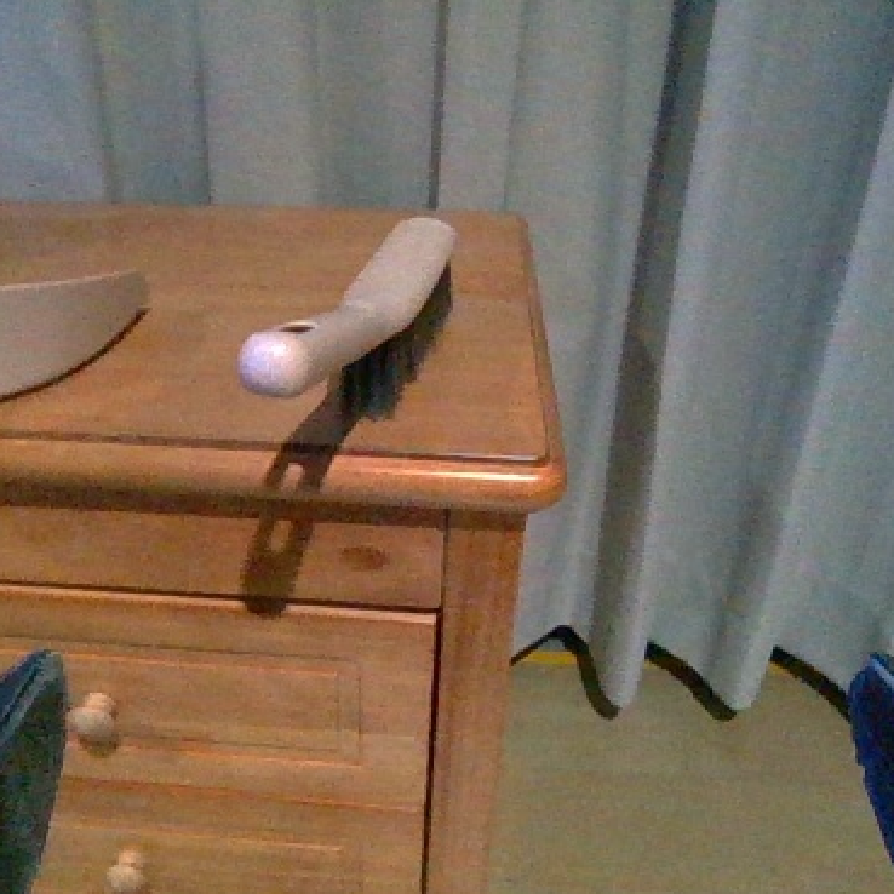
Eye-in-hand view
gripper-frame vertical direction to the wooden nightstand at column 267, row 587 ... down
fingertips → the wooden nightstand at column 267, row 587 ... 399 millimetres
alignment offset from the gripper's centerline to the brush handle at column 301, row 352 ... 32 millimetres left; 55 millimetres down
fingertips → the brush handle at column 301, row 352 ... 226 millimetres
